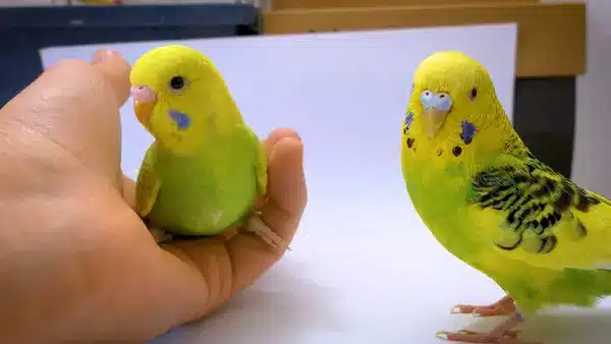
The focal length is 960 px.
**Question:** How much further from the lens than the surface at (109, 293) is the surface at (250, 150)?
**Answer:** 0.055m more distance.

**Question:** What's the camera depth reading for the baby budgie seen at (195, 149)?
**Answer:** The camera is 0.328m from the baby budgie seen at (195, 149).

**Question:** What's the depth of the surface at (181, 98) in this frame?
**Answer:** Roughly 0.321m.

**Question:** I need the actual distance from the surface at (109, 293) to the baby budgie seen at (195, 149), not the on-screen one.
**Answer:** It comes to 0.064m.

